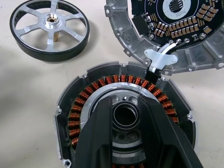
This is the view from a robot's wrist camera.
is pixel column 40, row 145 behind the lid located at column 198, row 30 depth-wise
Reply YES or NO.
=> YES
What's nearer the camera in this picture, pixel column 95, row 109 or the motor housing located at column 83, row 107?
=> Pixel column 95, row 109
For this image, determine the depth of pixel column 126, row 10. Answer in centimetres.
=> 10.4 cm
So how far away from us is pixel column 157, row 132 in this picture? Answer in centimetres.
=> 6.2 cm
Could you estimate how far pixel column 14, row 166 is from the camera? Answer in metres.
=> 0.105 m
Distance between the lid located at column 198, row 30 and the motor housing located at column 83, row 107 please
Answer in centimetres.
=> 9.2 cm
